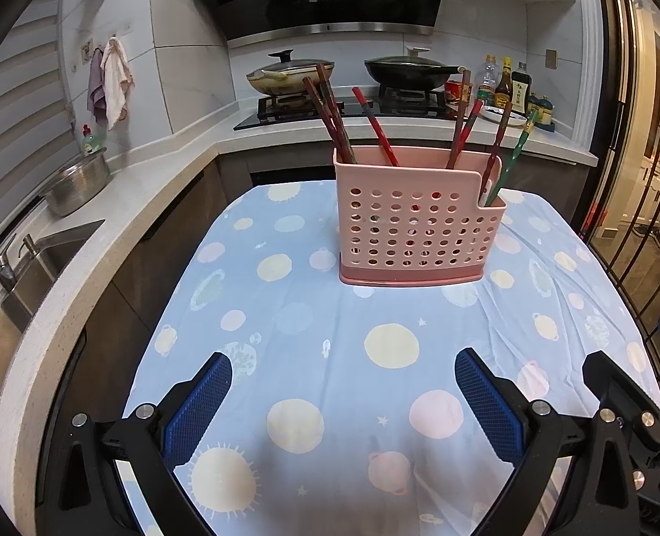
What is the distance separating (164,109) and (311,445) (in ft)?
2.903

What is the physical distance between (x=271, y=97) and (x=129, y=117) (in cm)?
50.8

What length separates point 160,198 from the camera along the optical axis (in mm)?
470

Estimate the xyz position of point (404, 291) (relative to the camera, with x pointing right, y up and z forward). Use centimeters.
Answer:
(8.6, -2.7, 30.9)

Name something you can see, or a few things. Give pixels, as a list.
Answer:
- faucet (4, 267)

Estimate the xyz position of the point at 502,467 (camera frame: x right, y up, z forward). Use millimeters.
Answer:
(144, -169, 151)

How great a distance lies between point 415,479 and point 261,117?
993 mm

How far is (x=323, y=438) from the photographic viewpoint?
19.6cm

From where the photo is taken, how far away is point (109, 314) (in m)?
0.340

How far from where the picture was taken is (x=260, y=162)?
743mm

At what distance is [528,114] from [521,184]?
0.447 metres

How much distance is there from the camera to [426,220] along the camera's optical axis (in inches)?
10.02

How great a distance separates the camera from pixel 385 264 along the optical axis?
0.298 metres

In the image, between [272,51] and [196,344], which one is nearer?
[196,344]

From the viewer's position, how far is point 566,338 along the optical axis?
0.745 ft

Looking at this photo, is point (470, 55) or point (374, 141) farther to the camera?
point (470, 55)

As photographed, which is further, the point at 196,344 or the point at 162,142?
the point at 162,142

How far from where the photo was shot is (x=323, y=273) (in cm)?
33.9
